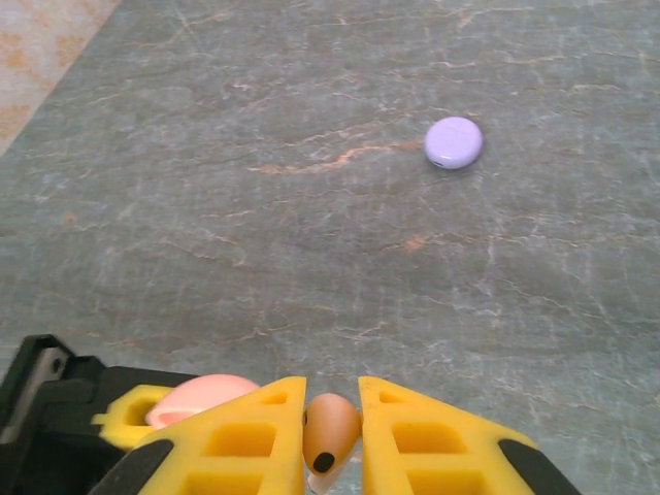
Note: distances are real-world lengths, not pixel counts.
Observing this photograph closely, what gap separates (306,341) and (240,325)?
0.062m

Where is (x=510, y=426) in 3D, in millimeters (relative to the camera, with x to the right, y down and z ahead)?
(120, 124, 272)

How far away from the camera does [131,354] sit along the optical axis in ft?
1.186

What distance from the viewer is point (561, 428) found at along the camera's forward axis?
26.5cm

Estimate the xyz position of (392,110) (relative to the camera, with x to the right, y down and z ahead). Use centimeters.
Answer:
(5.8, -13.3, 40.0)

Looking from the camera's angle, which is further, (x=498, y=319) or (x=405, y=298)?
(x=405, y=298)

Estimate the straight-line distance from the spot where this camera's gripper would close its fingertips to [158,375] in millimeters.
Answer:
95

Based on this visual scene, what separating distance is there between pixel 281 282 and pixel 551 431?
0.754 feet

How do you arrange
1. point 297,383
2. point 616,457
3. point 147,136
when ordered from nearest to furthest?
point 297,383 < point 616,457 < point 147,136

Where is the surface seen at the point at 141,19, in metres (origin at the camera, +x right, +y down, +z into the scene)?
(-0.275, -0.322, 0.571)

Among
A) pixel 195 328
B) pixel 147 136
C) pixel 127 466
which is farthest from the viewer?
pixel 147 136

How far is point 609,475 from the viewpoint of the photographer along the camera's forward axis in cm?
24.9

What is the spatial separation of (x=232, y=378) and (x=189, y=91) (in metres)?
0.434

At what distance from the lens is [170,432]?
66 mm

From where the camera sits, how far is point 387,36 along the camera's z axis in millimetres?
443

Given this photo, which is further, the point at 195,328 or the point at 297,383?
the point at 195,328

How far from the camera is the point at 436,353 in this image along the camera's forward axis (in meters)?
0.302

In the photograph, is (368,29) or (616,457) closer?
(616,457)

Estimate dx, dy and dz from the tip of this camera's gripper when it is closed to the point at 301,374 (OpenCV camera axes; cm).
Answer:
(-2.6, 6.8, 22.6)

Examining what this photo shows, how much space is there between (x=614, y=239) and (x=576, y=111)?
124 millimetres

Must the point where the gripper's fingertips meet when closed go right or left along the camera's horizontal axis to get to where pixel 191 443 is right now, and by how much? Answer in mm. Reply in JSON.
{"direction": "left", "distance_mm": 23}

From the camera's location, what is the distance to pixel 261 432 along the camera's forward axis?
2.74 inches

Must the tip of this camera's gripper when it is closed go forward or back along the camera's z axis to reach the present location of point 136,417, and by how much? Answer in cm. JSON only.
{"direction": "forward", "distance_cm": 5.5}

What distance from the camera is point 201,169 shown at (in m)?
0.429

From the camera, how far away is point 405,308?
1.050 ft

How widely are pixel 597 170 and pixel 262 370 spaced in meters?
0.319

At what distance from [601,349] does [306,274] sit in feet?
0.745
